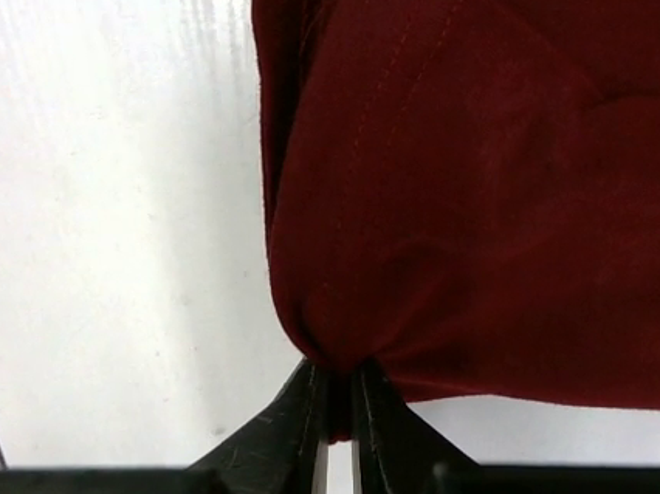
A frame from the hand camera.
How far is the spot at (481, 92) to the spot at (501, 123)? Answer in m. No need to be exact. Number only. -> 0.01
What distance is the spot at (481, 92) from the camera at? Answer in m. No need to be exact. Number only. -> 0.16
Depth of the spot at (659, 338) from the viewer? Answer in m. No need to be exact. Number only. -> 0.17
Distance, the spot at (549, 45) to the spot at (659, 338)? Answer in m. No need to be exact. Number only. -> 0.09
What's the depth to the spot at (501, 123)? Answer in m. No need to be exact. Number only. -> 0.16
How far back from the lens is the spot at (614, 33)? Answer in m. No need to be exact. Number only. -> 0.15
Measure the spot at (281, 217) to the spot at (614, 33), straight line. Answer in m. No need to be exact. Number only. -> 0.09
